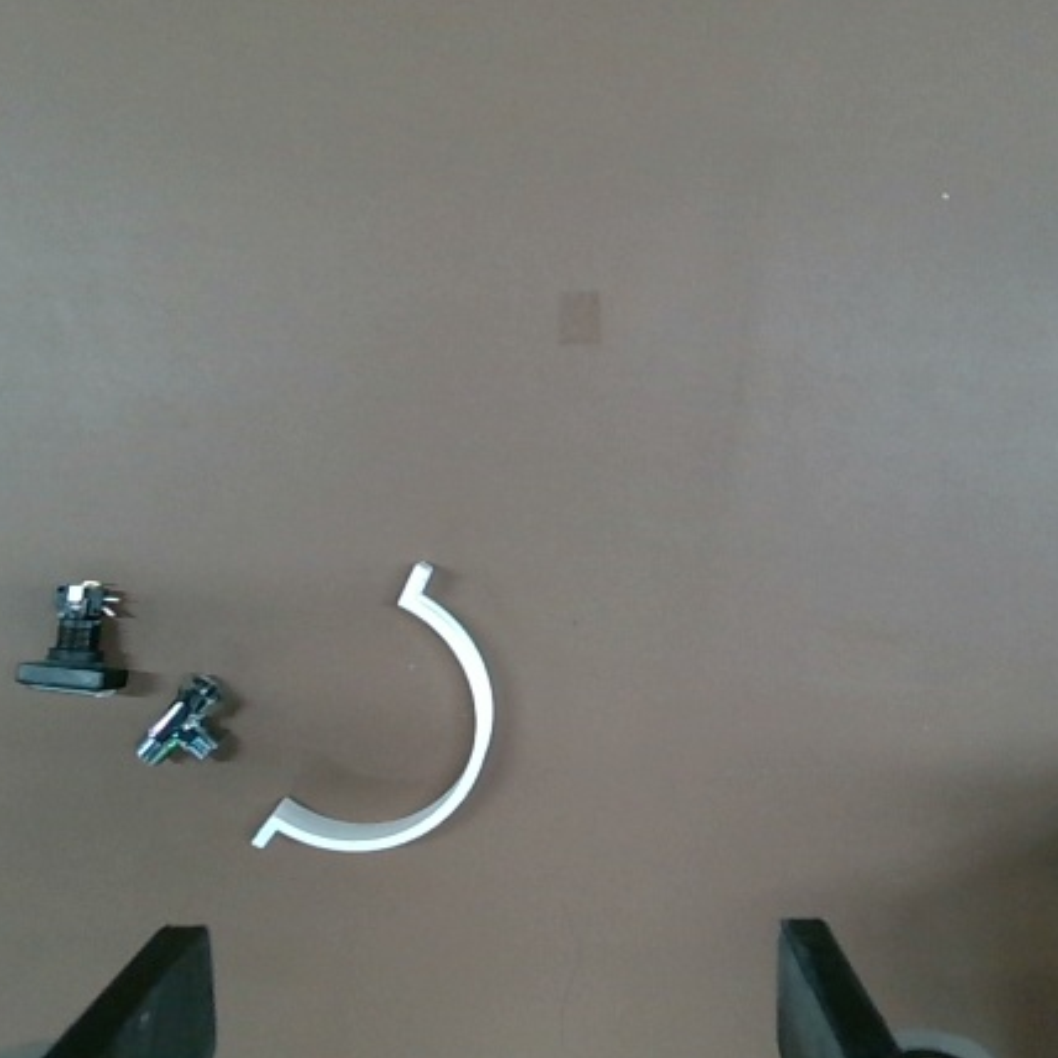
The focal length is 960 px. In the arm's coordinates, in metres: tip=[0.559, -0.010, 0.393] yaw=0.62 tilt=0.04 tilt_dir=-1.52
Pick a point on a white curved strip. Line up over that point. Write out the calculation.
White curved strip: pixel (325, 831)
Spot straight below the gripper: (560, 603)
Error right in the picture ≈ -0.142 m
Error up in the picture ≈ -0.132 m
Picture right, in the arm's axes = (cos(yaw), sin(yaw)) = (cos(0.62), sin(0.62)) = (0.814, 0.581)
Picture up, in the arm's axes = (-sin(yaw), cos(yaw)) = (-0.581, 0.814)
Move = error right × picture right + error up × picture up = -0.142 × (0.814, 0.581) + (-0.132) × (-0.581, 0.814) = (-0.039, -0.190) m
Target = tip + move = (0.559, -0.010) + (-0.039, -0.190) = (0.520, -0.200) m
Length of the move = √((-0.039)² + (-0.190)²) = 0.194 m
Lined up to begin with (within 0.02 m)? 0.194 ≥ 0.02, so no
